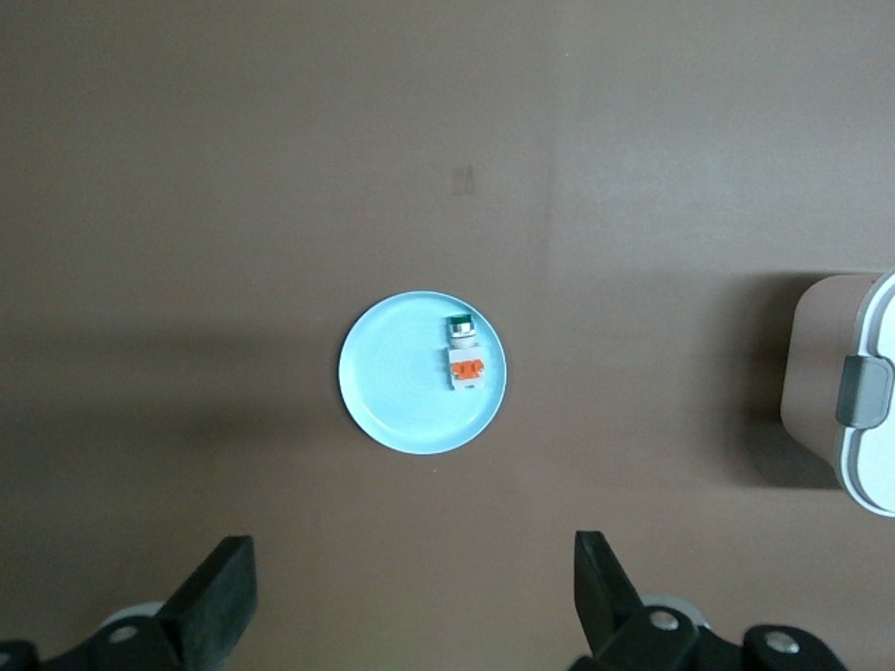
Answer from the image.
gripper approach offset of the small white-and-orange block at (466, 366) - 42.3 centimeters
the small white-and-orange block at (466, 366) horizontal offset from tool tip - Right 2.5 centimeters
